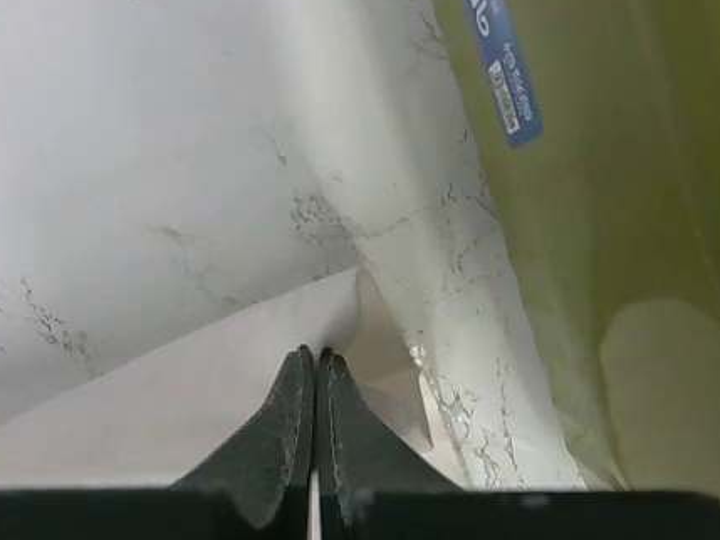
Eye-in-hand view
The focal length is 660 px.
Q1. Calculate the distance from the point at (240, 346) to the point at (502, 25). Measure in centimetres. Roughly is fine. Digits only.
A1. 16

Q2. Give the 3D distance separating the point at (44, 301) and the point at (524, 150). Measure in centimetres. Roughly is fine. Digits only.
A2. 18

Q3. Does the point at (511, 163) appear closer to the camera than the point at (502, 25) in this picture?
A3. Nope

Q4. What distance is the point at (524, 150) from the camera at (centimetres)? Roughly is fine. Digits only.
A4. 17

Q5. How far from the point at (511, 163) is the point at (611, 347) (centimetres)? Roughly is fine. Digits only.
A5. 6

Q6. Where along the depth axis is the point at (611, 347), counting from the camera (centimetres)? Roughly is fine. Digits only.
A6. 15

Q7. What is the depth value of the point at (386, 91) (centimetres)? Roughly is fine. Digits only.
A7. 24

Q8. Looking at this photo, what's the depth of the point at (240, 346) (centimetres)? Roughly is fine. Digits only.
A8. 26

